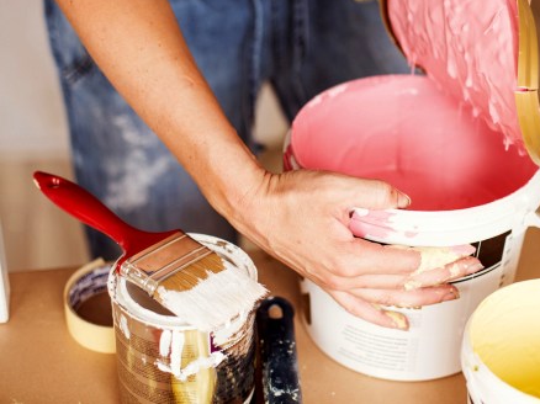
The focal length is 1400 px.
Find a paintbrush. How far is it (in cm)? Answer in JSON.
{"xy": [164, 262], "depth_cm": 108.7}
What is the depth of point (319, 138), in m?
1.282
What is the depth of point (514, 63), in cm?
108.7
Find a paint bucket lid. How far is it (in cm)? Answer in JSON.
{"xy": [470, 41], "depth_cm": 115.2}
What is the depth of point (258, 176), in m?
1.131
